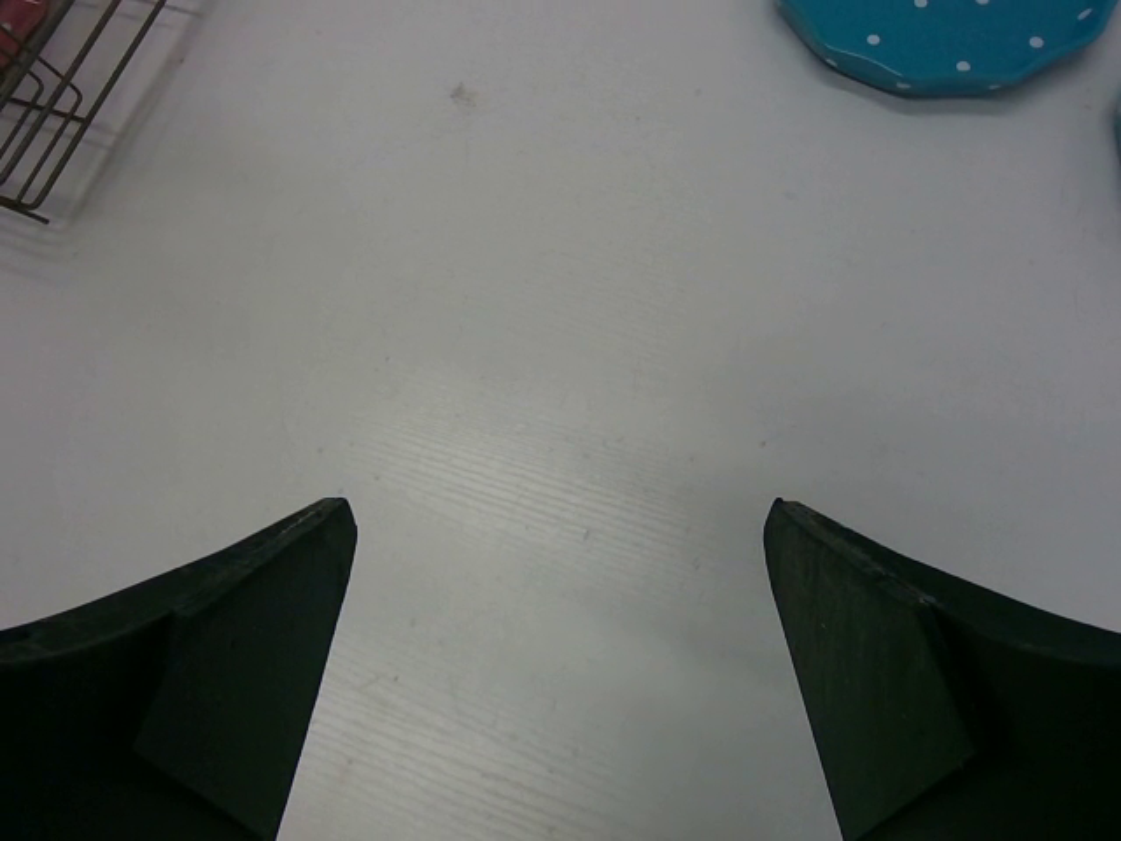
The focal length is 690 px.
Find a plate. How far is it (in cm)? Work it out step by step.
Location: (908, 48)
Edge pixels: (811, 48), (1081, 48)
Size in the image = 1081 − 811 = 270 px
Actual size ≈ 13.8 cm
Distance = focal length × actual size / size in the image = 690 × 13.8 / 270 = 35.3 cm
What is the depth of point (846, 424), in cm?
33.5
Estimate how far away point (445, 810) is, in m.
0.30
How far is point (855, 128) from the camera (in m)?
0.38
